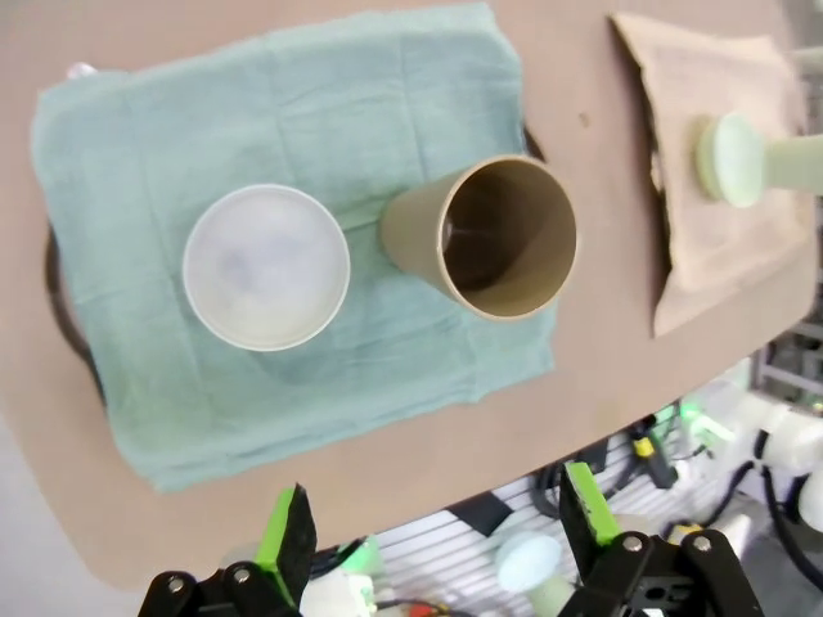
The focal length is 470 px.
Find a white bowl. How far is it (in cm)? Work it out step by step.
Pixel: (266, 266)
Edges: (207, 328), (326, 209)
Size in pixels = sqrt((326 - 207)^2 + (328 - 209)^2) = 168 px
Physical size: about 12.8 cm
Distance from the camera = focal length * physical size / size in pixels = 470 * 12.8 / 168 = 35.8 cm
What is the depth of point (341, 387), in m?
0.406
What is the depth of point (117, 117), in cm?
28.8
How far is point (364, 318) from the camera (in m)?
0.404
